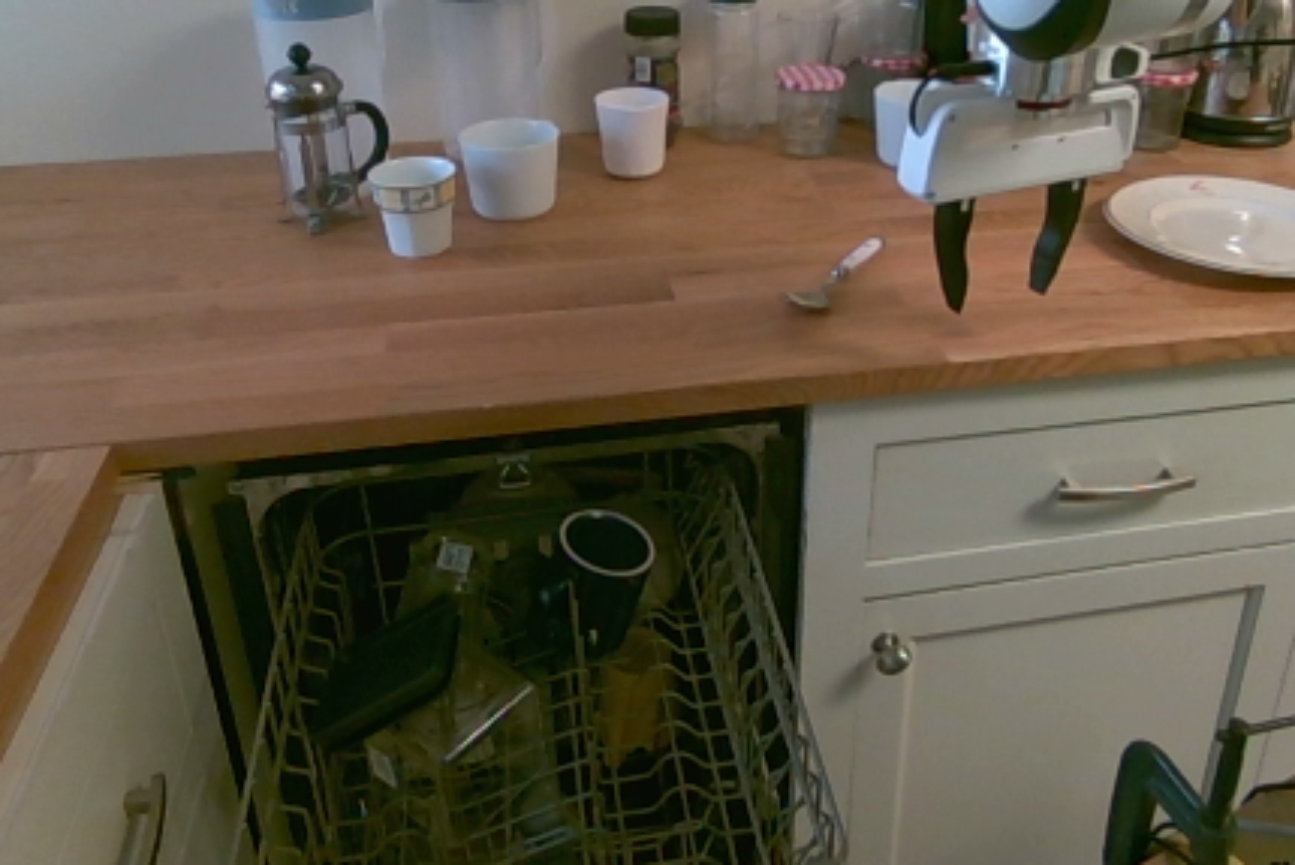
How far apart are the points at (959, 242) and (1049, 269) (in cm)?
10.3
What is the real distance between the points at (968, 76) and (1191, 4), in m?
0.16
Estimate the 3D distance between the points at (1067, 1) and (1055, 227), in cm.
28.7
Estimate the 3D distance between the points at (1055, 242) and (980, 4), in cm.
27.4
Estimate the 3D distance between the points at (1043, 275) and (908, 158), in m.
0.18
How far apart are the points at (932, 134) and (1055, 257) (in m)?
0.18
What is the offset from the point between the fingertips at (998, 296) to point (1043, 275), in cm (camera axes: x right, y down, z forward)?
3.8, -1.6, 0.9
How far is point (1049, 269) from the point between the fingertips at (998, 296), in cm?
4.6
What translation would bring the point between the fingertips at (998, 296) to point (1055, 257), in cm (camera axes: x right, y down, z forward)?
4.3, -3.1, -0.5
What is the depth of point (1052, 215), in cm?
93.3
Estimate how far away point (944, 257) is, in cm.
90.9
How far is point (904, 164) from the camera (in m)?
0.86
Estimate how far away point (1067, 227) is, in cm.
93.3
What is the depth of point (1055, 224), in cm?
93.1
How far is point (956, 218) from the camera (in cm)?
87.8
